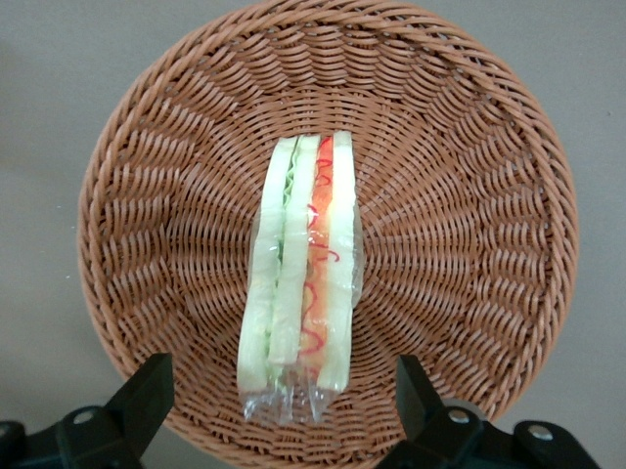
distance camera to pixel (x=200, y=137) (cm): 25
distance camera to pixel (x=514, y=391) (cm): 23
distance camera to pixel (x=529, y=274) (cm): 23
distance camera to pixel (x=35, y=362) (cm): 30
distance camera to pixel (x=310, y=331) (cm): 16
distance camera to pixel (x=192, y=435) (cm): 24
